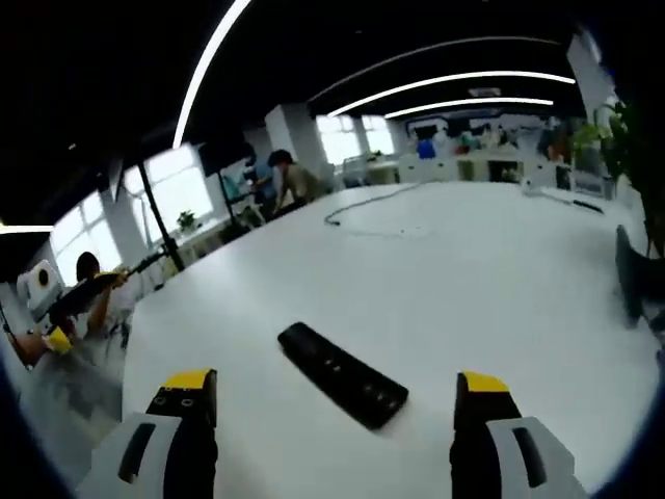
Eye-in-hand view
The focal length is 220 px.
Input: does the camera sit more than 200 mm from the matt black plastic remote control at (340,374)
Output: No
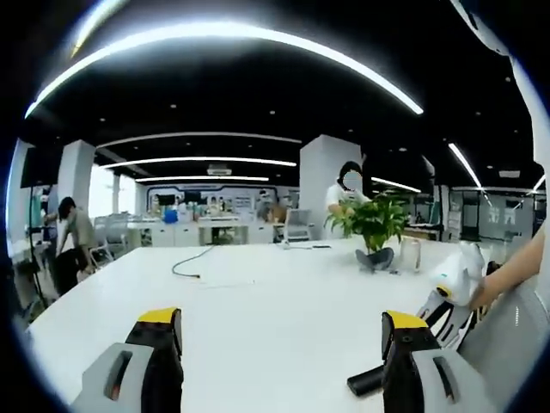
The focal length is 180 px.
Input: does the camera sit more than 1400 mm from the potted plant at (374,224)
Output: No
